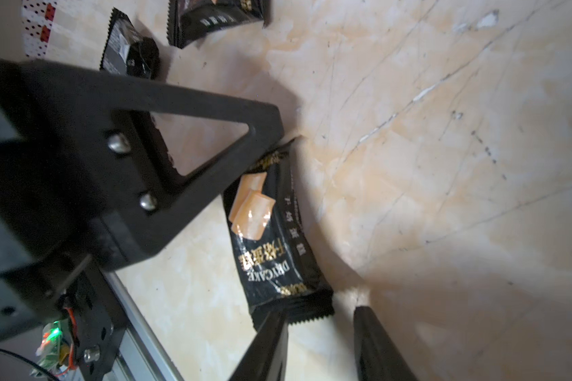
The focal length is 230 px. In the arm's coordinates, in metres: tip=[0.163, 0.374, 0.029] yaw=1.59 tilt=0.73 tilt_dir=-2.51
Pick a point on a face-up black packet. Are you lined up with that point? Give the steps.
Face-up black packet: pixel (282, 278)
Going straight down, the gripper lands at: (332, 314)
Error right in the picture ≈ -0.019 m
Error up in the picture ≈ 0.016 m
Picture right, in the arm's axes = (cos(yaw), sin(yaw)) = (cos(1.59), sin(1.59)) = (-0.019, 1.000)
Picture up, in the arm's axes = (-sin(yaw), cos(yaw)) = (-1.000, -0.019)
Move = error right * picture right + error up * picture up = -0.019 * (-0.019, 1.000) + 0.016 * (-1.000, -0.019) = (-0.016, -0.019) m
New position = tip + move = (0.163, 0.374) + (-0.016, -0.019) = (0.147, 0.355) m
Length of the move = sqrt((-0.016)^2 + (-0.019)^2) = 0.025 m
Lined up (within 0.02 m)? 0.025 >= 0.02, so no
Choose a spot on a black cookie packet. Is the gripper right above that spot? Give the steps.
Black cookie packet: pixel (198, 17)
Going straight down, the gripper lands at: (332, 314)
Error right in the picture ≈ -0.085 m
Error up in the picture ≈ 0.163 m
Picture right, in the arm's axes = (cos(yaw), sin(yaw)) = (cos(1.59), sin(1.59)) = (-0.019, 1.000)
Picture up, in the arm's axes = (-sin(yaw), cos(yaw)) = (-1.000, -0.019)
Move = error right * picture right + error up * picture up = -0.085 * (-0.019, 1.000) + 0.163 * (-1.000, -0.019) = (-0.161, -0.088) m
New position = tip + move = (0.163, 0.374) + (-0.161, -0.088) = (0.002, 0.286) m
Length of the move = sqrt((-0.161)^2 + (-0.088)^2) = 0.183 m
Lined up (within 0.02 m)? 0.183 >= 0.02, so no
